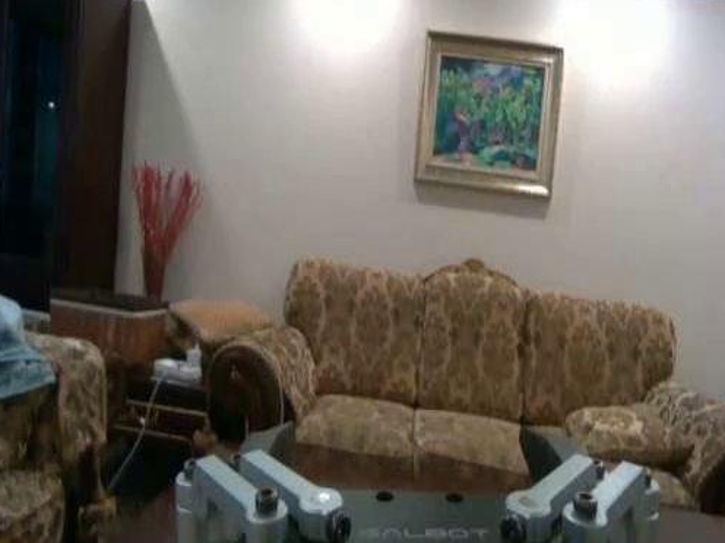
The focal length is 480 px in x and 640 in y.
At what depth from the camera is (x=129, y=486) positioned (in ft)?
7.137

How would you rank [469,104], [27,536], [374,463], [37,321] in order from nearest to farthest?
[27,536] → [374,463] → [37,321] → [469,104]

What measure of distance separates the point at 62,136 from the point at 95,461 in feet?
5.650

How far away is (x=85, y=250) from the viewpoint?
278.9 centimetres

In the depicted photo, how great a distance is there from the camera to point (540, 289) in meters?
2.776

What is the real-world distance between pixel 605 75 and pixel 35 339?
2929 millimetres

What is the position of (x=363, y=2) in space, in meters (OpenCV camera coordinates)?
(0.008, -1.224, 2.888)

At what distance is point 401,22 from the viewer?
112.80 inches

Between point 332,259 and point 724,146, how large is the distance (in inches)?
92.74

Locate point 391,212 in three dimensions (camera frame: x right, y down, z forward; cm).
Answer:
(17.5, -26.9, 286.7)

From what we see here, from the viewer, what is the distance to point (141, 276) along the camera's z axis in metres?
3.032

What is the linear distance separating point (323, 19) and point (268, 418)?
6.084ft

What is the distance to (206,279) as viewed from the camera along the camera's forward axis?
116.98 inches

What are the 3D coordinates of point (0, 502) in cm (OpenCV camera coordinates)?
(-87.0, 41.9, 117.2)

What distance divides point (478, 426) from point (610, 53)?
1.862m

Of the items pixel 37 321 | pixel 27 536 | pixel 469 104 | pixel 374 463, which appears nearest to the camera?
pixel 27 536

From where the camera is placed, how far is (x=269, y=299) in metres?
2.930

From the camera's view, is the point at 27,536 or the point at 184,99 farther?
the point at 184,99

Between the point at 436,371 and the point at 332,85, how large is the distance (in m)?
1.434

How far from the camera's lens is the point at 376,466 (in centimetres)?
183.7

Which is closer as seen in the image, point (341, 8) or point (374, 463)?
point (374, 463)

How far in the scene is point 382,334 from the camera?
2.523 metres
